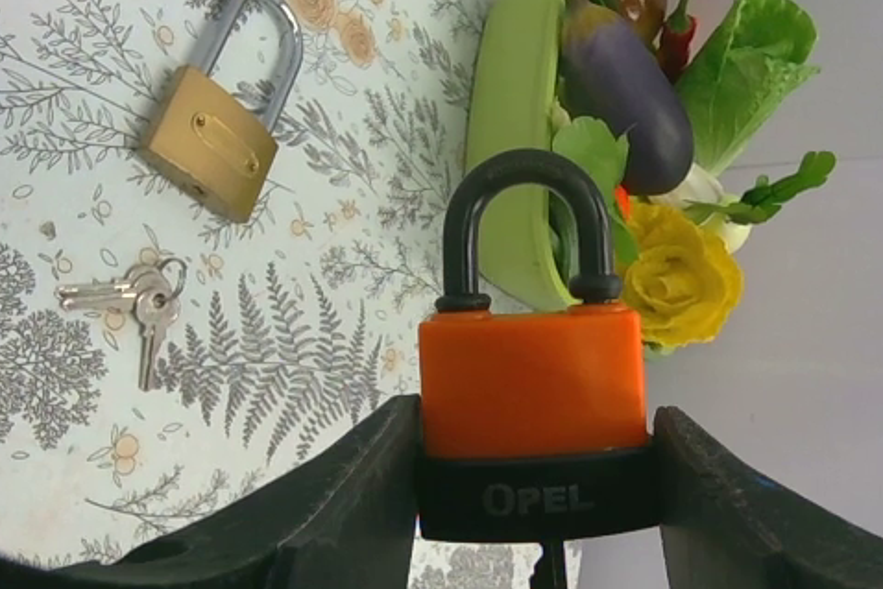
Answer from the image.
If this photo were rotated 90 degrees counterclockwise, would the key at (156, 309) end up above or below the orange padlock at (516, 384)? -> Below.
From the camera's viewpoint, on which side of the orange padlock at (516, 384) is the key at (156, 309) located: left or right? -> Left.
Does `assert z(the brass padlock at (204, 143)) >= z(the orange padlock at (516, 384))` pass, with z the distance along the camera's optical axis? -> Yes.
